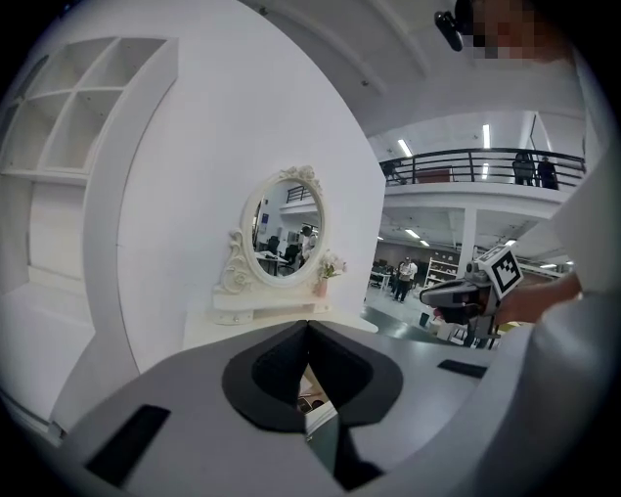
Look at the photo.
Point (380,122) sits 3.67 meters from the camera.
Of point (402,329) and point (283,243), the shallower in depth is point (283,243).
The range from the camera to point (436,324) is 2.37 meters.
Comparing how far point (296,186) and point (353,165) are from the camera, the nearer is point (296,186).
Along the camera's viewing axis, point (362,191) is 1.22 meters out.
